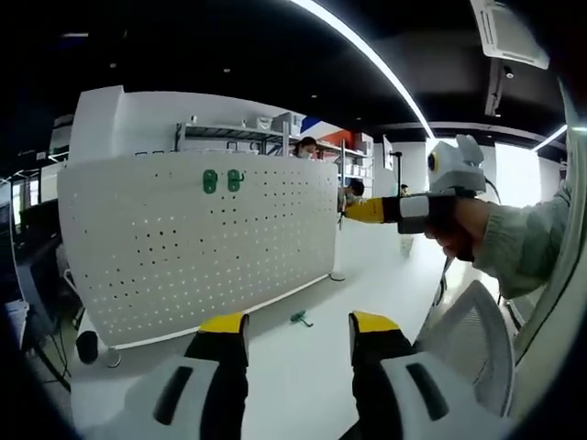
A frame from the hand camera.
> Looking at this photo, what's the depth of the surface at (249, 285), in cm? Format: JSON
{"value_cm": 43.1}
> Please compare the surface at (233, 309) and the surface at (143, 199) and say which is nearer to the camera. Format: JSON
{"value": "surface at (143, 199)"}
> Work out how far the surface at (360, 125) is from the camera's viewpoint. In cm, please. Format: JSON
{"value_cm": 447.4}
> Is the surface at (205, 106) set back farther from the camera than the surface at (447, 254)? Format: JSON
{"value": true}
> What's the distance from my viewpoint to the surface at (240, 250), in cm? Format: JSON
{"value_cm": 40.2}
